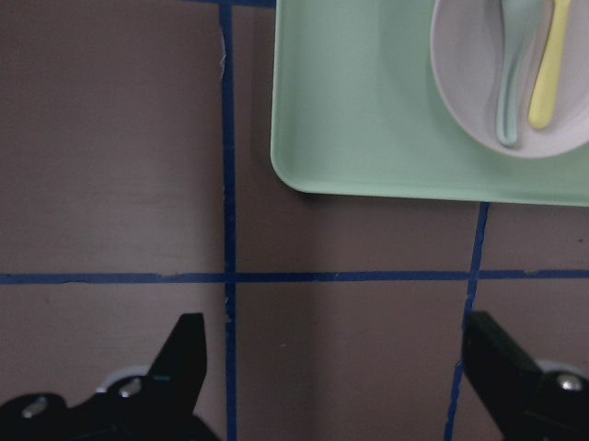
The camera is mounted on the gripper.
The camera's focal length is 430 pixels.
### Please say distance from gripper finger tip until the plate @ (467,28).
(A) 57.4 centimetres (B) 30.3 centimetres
(B)

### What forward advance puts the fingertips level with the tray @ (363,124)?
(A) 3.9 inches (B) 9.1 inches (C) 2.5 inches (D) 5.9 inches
(B)

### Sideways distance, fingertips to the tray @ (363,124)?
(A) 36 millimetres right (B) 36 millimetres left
(A)

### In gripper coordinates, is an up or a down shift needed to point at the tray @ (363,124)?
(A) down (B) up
(B)

